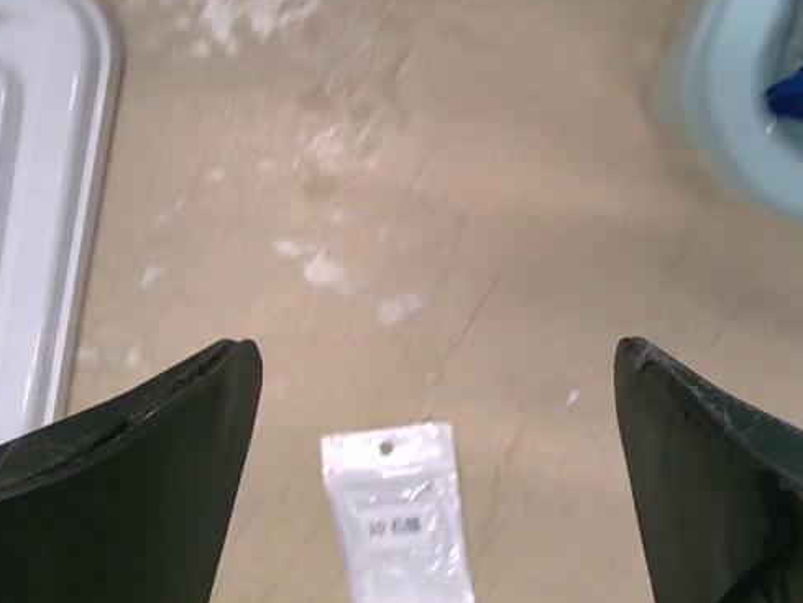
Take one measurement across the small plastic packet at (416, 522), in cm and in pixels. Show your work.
Physical size ≈ 5.6 cm
Edges: (339, 533), (461, 517)
Size in the image = √((461 - 339)² + (533 - 517)²) = 123 px
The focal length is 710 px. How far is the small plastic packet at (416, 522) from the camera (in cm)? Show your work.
Distance = focal length × physical size / size in the image = 710 × 5.6 / 123 = 32.3 cm
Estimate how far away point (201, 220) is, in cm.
30.2
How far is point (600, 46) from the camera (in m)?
0.30
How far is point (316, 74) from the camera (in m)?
0.30
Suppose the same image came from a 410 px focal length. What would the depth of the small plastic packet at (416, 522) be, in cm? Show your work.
Distance = focal length × physical size / size in the image = 410 × 5.6 / 123 = 18.7 cm
